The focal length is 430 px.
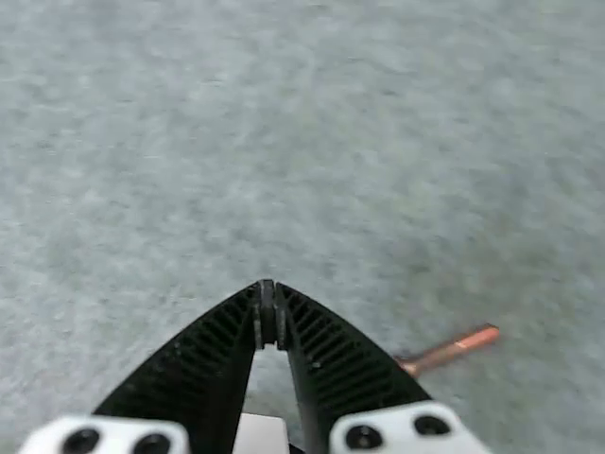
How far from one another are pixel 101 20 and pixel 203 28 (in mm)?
58

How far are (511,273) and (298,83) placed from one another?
172 mm

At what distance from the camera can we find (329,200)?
0.256 meters

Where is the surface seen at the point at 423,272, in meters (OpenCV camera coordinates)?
(0.080, 0.030, 0.261)

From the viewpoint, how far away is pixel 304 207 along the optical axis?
255 mm

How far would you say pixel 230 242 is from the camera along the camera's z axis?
0.826 feet

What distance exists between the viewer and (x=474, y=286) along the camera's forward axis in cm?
26.2

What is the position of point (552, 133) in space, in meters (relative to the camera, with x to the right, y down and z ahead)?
(0.158, -0.054, 0.262)

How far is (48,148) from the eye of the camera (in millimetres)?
247

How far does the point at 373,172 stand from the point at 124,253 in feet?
0.504

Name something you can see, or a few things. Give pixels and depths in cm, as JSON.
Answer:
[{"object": "bolt", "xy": [449, 349], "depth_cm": 25.4}]

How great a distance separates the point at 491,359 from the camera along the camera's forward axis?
26.1 cm

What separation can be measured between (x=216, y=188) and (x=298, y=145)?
55 millimetres

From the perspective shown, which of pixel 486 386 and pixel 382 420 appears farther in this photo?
pixel 486 386

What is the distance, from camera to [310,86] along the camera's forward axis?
0.252 metres

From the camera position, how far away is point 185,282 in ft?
0.820

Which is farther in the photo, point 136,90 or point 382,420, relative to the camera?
point 136,90
